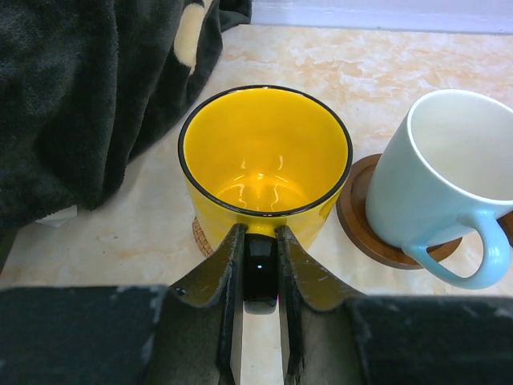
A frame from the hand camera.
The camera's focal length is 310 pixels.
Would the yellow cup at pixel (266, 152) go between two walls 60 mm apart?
nope
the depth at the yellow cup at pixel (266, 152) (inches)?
8.2 in
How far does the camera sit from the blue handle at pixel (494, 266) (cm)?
15.3 cm
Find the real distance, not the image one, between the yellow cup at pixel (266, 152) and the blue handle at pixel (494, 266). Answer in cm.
13.9 cm
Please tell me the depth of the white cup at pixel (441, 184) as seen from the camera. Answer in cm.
16.3 cm
